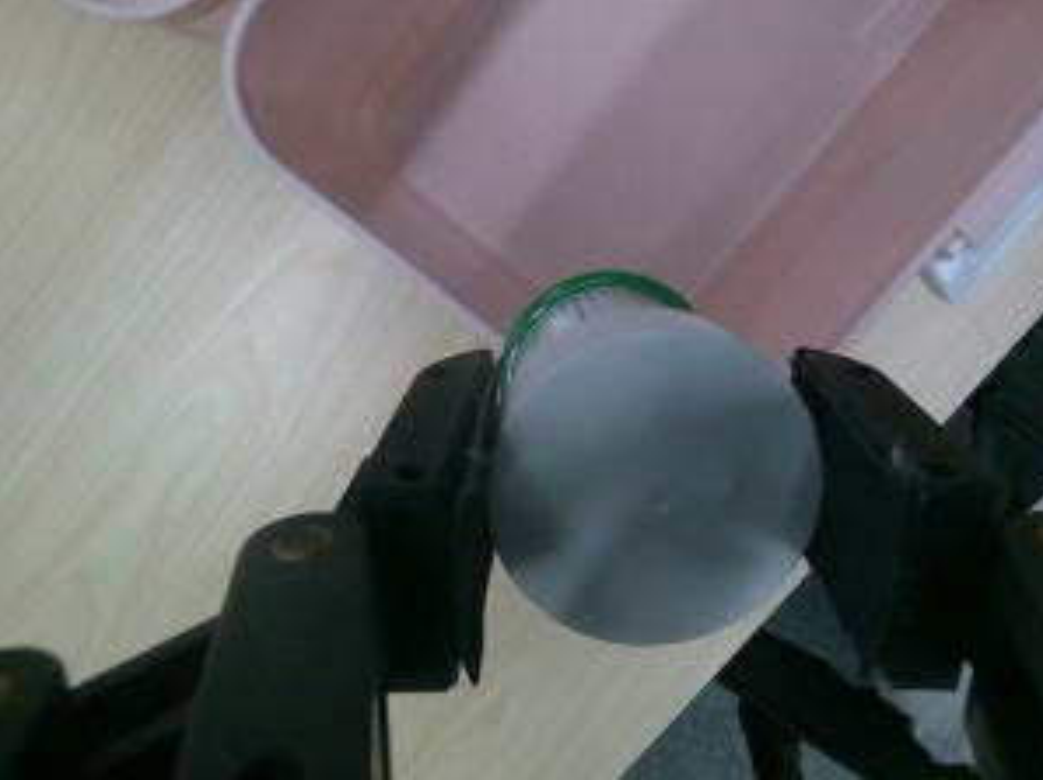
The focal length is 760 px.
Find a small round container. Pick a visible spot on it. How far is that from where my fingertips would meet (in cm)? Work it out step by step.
Where the fingertips would meet: at (635, 411), depth ≈ 11.4 cm
Small round container: at (656, 484), depth ≈ 8.8 cm
Ahead = object depth − fingertip depth = 8.8 − 11.4 = -2.6 cm
Right of the fingertips ≈ 0.0 cm
Down from the fingertips ≈ 0.7 cm
Distance = √(ahead² + right² + down²) = √((-2.6)² + 0.0² + 0.7²) = 2.7 cm
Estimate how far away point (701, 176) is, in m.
0.300
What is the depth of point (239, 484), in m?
0.315
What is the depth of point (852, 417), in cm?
8.6
